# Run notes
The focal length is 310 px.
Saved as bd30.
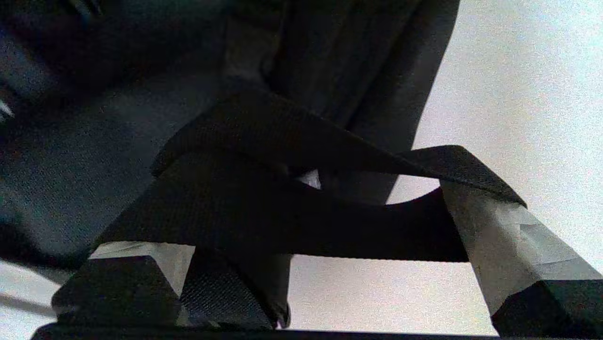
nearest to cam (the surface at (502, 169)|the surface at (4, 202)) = surface at (4, 202)
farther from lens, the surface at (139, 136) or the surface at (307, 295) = surface at (307, 295)
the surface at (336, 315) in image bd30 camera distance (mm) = 242
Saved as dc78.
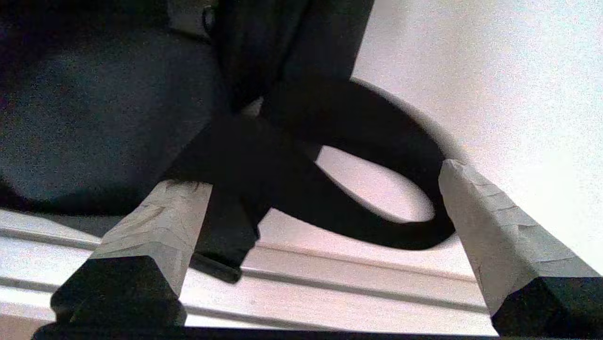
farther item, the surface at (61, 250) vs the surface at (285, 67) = surface at (61, 250)
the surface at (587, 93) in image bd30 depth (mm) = 269
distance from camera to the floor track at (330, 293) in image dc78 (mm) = 280
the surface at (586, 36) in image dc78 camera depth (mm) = 283
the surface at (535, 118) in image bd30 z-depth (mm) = 265
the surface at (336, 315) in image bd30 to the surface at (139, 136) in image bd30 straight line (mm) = 192
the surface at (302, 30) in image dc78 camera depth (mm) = 206
